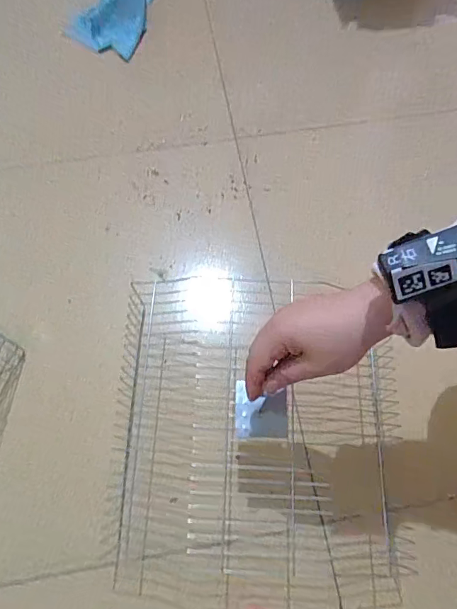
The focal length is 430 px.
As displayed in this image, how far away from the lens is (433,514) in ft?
1.715

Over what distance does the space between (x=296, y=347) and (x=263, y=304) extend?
29.4 centimetres

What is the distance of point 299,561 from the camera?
0.506 metres

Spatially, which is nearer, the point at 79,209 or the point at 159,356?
the point at 159,356

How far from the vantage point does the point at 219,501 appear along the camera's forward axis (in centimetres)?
53.2

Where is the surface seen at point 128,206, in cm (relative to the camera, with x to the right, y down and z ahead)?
(-15.7, -15.5, 68.3)

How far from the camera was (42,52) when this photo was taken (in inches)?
30.43

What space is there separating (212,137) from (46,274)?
13.82 inches

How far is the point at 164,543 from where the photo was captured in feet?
1.663

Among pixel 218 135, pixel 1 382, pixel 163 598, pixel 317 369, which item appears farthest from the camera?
pixel 218 135

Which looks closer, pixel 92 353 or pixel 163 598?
pixel 163 598

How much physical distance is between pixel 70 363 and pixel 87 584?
10.56 inches

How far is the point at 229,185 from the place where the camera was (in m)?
0.697

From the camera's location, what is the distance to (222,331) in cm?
60.9

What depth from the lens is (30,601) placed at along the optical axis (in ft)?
1.568

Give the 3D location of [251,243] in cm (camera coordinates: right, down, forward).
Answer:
(3.5, -9.2, 66.0)

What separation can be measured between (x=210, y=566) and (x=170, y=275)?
1.245 feet

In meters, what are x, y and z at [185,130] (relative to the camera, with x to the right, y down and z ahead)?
(-0.073, -0.294, 0.735)

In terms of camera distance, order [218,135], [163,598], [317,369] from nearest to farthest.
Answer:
[317,369] < [163,598] < [218,135]

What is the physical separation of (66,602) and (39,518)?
0.097m

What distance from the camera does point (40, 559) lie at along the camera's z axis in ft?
1.621

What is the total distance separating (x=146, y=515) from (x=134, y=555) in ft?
0.141

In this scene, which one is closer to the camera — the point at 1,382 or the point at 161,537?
the point at 161,537
